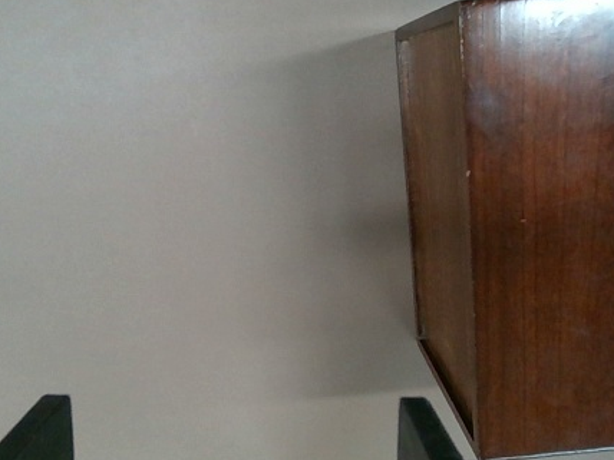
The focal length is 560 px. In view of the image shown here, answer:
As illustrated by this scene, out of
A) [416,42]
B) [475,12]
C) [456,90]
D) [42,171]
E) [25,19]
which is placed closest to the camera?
[475,12]

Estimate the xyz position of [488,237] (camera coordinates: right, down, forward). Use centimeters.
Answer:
(12.8, 0.5, 40.3)

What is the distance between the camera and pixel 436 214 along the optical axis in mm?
491

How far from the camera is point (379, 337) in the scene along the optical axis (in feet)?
2.15

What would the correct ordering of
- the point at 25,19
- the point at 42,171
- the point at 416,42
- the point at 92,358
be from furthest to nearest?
the point at 92,358, the point at 42,171, the point at 25,19, the point at 416,42

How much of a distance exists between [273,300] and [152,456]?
0.846 feet

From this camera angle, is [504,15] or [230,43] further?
[230,43]

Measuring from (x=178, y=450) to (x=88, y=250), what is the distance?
0.28 metres

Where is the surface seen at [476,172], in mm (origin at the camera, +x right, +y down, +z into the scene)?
(117, -40, 390)

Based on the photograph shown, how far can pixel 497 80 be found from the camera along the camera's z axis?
0.38 metres

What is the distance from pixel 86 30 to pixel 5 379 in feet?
1.38

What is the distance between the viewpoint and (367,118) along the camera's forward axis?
588mm

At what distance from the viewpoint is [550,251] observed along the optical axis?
407mm

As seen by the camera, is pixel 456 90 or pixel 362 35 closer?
pixel 456 90

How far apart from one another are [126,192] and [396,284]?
318mm

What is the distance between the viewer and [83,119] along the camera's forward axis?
57.6 cm

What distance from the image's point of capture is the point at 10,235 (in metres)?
0.60

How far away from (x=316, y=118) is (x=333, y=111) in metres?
0.02

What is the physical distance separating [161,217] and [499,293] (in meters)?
0.36

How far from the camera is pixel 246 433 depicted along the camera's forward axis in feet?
2.23

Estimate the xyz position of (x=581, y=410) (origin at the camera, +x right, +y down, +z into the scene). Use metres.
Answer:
(0.209, 0.138, 0.439)

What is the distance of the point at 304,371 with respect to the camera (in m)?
0.66

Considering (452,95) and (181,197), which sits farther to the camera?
(181,197)
